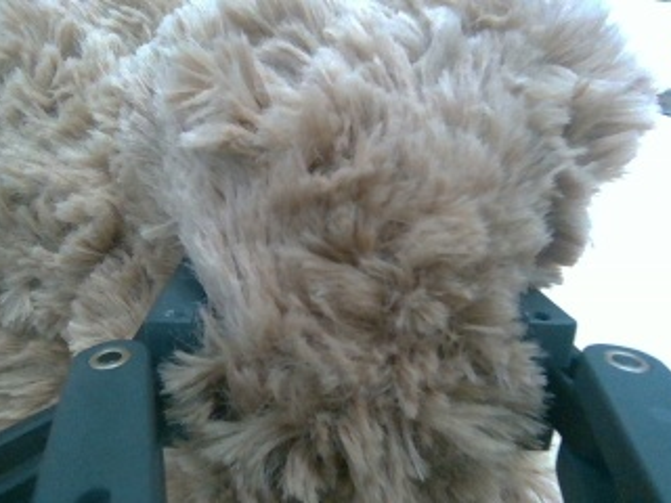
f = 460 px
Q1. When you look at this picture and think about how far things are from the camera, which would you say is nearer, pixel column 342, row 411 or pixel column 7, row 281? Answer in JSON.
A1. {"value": "pixel column 342, row 411"}

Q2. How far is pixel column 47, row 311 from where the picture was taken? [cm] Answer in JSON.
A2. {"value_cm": 10.4}

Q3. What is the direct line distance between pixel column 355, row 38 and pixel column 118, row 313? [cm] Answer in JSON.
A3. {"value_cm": 7.3}

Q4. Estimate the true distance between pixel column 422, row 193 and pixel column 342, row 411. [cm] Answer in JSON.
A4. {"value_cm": 3.6}

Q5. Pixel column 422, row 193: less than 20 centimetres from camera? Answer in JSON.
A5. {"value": true}

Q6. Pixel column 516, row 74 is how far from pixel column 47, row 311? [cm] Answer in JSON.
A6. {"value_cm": 11.2}

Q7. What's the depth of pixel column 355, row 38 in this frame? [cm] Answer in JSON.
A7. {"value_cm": 7.9}

